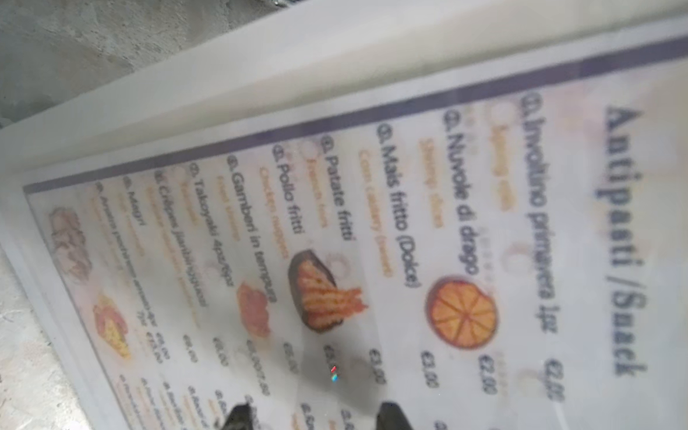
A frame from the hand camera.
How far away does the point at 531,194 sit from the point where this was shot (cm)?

Approximately 7.7 cm.

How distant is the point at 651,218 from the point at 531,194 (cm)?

approx 1.8 cm

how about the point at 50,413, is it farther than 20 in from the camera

nope

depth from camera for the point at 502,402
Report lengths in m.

The point at 502,402 sits about 0.095 m away.

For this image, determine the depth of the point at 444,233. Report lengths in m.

0.087 m or so.

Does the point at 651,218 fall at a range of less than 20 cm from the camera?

yep

